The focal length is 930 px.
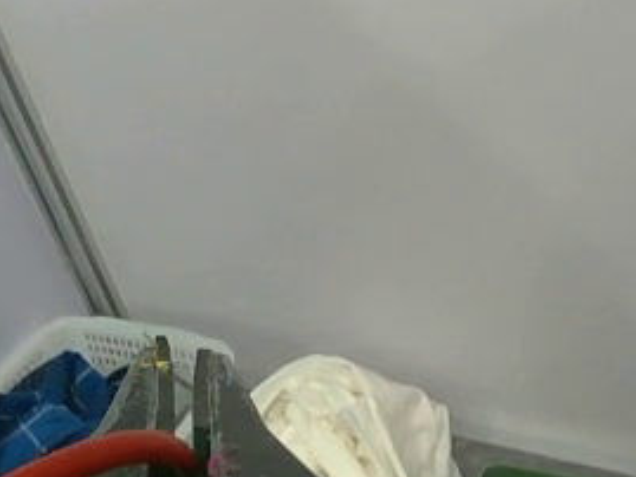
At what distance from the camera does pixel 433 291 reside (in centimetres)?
81.9

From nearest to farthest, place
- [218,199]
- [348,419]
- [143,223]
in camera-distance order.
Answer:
[348,419] → [218,199] → [143,223]

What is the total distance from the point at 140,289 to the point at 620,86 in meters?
0.585

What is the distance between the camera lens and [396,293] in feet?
2.766

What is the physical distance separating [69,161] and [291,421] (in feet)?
1.195

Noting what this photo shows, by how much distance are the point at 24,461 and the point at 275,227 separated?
309 mm

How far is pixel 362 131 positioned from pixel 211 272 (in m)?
0.277

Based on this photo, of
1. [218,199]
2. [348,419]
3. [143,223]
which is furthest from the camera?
[143,223]

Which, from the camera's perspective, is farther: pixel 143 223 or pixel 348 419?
pixel 143 223

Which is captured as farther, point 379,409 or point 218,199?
point 218,199

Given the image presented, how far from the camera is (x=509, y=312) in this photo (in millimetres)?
794

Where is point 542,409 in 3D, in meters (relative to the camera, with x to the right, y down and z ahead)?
(0.197, 0.153, 0.851)

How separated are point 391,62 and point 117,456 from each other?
62.0 cm

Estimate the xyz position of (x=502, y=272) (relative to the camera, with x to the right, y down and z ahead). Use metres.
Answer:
(0.146, 0.028, 0.770)

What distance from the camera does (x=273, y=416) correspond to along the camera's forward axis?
2.695 feet

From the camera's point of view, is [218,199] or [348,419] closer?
[348,419]

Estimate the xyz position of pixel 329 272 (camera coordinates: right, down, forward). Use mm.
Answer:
(9, 32, 865)

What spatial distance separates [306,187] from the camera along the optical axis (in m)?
0.811

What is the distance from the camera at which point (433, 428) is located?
0.816 metres

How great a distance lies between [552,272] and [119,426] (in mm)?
670

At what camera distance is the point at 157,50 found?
0.790m

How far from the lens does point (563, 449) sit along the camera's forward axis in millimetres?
846

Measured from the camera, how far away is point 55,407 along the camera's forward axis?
29.91 inches
